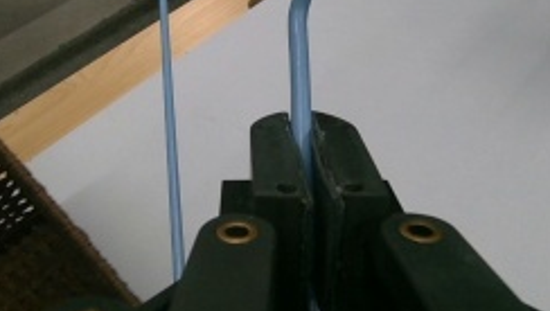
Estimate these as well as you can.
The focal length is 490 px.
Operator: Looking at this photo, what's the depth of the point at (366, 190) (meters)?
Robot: Close to 0.080 m.
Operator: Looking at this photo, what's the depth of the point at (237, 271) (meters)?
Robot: Close to 0.064 m.
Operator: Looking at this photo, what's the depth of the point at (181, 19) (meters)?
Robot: Close to 0.610 m.
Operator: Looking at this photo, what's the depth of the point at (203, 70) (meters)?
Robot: Close to 0.522 m.
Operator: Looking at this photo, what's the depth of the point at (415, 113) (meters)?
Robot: Close to 0.474 m.
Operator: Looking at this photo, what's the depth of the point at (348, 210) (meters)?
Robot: Close to 0.079 m.
